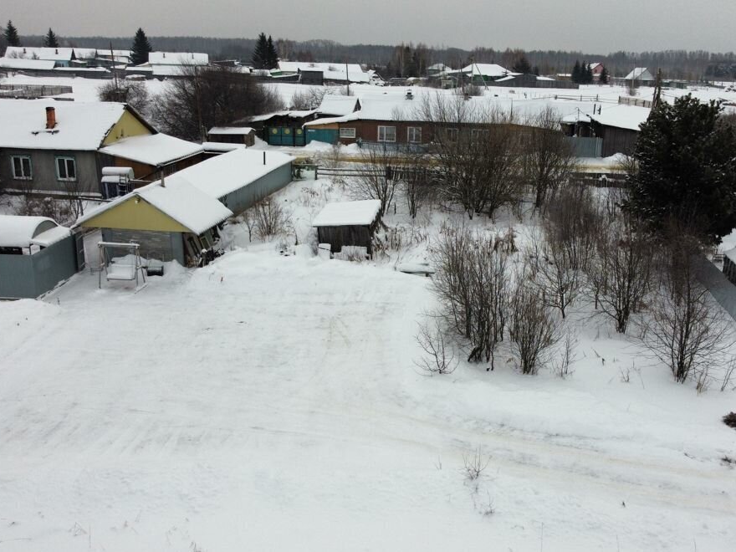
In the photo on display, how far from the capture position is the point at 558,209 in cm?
2152

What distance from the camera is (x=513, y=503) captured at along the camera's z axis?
35.6ft

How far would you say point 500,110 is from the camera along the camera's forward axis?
110 ft

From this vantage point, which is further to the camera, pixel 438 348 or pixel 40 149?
pixel 40 149

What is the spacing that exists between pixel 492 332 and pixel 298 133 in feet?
109

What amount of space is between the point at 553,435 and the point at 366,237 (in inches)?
466

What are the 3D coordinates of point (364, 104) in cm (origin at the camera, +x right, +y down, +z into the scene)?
(-21, -1155, 4545)

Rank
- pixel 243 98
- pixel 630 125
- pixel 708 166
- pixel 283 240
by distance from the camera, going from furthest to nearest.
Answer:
1. pixel 243 98
2. pixel 630 125
3. pixel 283 240
4. pixel 708 166

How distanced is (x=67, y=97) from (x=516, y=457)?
66.0m

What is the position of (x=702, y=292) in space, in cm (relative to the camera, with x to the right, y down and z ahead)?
(832, 41, 1612)

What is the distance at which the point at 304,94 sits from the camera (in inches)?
2645

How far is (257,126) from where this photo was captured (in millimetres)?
47803

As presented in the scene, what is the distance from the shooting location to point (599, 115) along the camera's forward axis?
42.6 m

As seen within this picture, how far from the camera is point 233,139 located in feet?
150

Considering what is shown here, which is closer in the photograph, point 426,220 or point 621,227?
point 621,227

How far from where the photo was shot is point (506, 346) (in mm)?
16652

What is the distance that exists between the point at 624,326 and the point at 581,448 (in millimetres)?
6260

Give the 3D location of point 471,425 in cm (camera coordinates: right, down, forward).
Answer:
(205, 296, 1317)

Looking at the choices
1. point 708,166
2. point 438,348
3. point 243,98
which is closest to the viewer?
point 438,348

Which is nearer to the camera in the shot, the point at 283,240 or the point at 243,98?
the point at 283,240

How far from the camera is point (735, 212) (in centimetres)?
2083

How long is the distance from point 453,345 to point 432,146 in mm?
15837

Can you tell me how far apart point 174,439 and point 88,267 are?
1175cm
